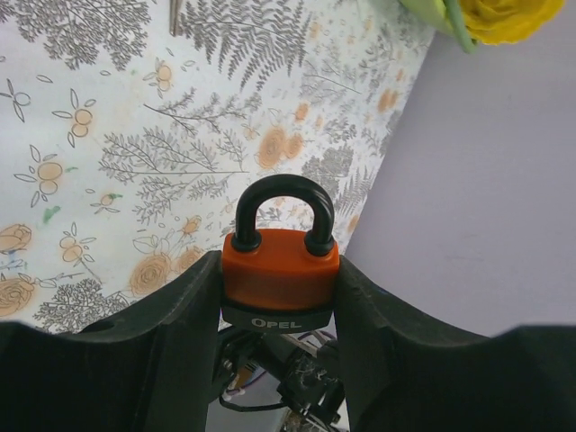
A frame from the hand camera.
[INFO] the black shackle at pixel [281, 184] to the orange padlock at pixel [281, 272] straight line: 3.3 cm.
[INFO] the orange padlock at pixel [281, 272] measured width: 4.2 cm.
